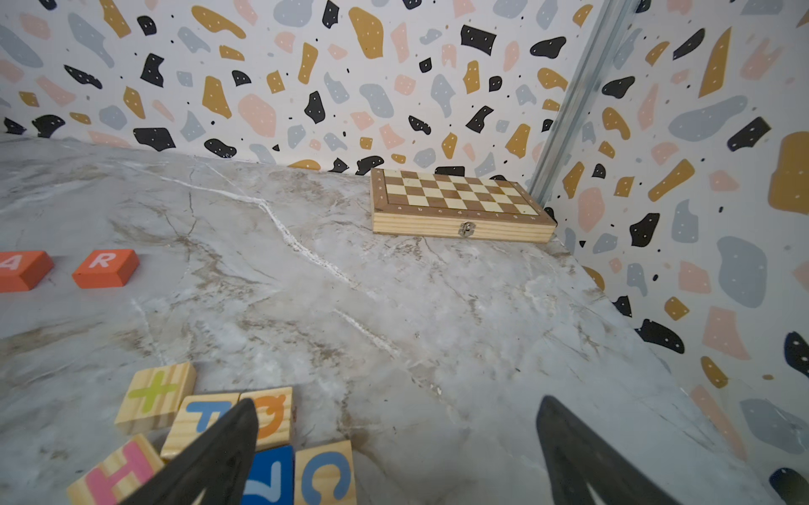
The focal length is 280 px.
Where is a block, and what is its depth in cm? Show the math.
Pixel: (158, 390)
Edge pixels: (150, 368), (160, 427)
Size in pixels = √((160 − 150)² + (427 − 368)²) = 60 px
True size ≈ 3.4 cm
Depth = focal length × true size / size in pixels = 280 × 3.4 / 60 = 15.9 cm
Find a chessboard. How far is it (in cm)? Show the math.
Pixel: (422, 204)
Edge pixels: (372, 200), (547, 214)
Size in pixels = √((547 − 372)² + (214 − 200)²) = 176 px
True size ≈ 23.6 cm
Depth = focal length × true size / size in pixels = 280 × 23.6 / 176 = 37.5 cm
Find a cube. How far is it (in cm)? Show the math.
Pixel: (324, 465)
Edge pixels: (295, 472), (352, 472)
Size in pixels = 352 − 295 = 57 px
True size ≈ 2.9 cm
Depth = focal length × true size / size in pixels = 280 × 2.9 / 57 = 14.2 cm
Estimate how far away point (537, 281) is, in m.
0.317
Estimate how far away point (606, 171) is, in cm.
40.8
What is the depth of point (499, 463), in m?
0.174
